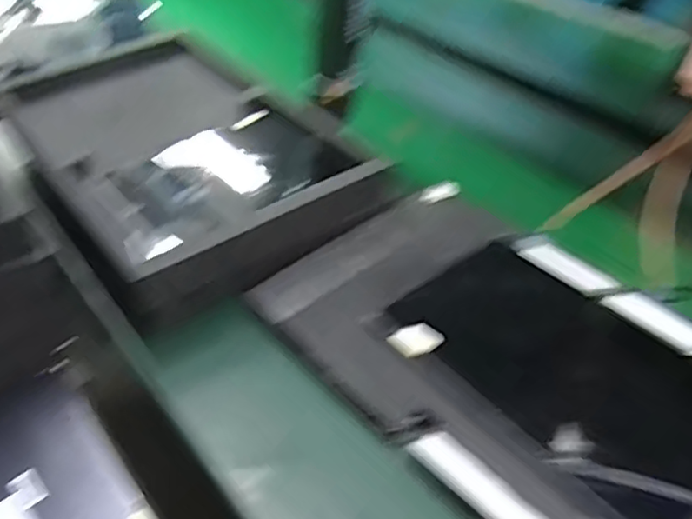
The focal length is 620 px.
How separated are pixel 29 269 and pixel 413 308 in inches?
12.61

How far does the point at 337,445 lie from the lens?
0.473m

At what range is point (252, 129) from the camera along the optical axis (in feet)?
2.375

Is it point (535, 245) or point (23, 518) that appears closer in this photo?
point (23, 518)

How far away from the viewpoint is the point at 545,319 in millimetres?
547

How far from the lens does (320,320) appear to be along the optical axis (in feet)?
1.766

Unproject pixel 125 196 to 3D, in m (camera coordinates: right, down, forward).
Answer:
(-0.226, -0.064, 0.607)

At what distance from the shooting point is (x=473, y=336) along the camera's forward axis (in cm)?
52.8

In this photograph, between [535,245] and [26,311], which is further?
[535,245]

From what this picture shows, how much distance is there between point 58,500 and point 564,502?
0.361 metres

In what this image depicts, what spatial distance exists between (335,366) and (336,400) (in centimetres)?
2.9

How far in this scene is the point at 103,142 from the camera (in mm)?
796

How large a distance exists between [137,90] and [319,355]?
0.482 meters

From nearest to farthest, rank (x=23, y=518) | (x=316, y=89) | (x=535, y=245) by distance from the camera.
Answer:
1. (x=23, y=518)
2. (x=535, y=245)
3. (x=316, y=89)

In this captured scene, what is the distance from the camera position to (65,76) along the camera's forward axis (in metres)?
0.778

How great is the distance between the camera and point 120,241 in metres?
0.523

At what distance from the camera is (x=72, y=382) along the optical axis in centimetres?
55.6

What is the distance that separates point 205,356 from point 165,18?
120.0cm

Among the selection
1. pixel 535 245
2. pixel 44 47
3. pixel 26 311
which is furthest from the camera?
pixel 44 47

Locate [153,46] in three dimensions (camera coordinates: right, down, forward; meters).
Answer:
(-0.267, -0.293, 0.829)

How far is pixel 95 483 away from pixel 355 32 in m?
0.531

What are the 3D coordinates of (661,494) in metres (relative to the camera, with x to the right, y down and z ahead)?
(0.196, 0.150, 0.424)

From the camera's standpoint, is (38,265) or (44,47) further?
(44,47)
